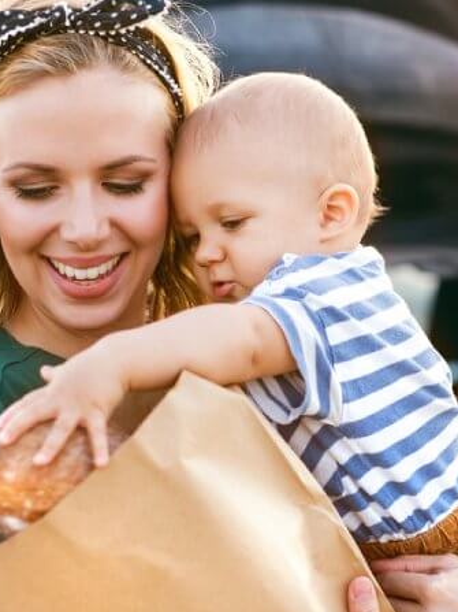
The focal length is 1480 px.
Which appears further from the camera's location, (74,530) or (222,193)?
(222,193)

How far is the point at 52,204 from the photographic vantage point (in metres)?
1.56

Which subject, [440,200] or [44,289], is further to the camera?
[440,200]

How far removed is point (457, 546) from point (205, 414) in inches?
17.7

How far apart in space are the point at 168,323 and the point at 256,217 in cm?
26

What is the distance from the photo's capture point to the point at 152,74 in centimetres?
166

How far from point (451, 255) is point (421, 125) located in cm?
70

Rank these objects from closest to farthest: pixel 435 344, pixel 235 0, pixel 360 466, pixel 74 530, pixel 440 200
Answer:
pixel 74 530
pixel 360 466
pixel 235 0
pixel 440 200
pixel 435 344

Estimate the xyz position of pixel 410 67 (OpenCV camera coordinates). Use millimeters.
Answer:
(336, -440, 2765)

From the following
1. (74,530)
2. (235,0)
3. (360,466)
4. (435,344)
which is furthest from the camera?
(435,344)

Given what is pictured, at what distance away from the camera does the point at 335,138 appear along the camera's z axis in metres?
1.57

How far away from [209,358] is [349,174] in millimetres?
352

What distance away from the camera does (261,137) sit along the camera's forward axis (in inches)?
60.7

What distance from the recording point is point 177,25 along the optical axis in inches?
81.1

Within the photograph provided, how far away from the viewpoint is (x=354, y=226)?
1578 millimetres

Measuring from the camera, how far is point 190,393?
124cm

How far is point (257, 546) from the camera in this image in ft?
4.04

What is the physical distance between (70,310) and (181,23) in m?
0.68

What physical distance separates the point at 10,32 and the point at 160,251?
0.29 metres

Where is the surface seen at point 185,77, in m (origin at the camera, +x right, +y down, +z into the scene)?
(-0.05, -0.27, 1.76)

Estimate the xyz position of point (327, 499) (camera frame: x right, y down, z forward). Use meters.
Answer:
(0.09, 0.17, 1.33)

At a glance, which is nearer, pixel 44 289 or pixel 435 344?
pixel 44 289

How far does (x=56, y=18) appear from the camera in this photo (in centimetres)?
159
